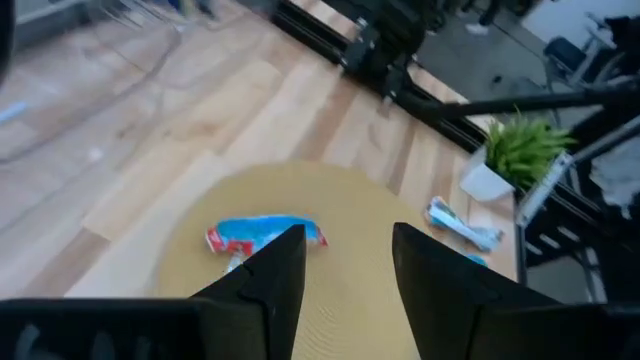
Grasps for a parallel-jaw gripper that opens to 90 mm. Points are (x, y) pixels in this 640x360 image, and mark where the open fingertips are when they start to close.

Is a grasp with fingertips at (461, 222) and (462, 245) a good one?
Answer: Yes

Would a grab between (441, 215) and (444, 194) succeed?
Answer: No

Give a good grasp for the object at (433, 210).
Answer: [[471, 220], [478, 258]]

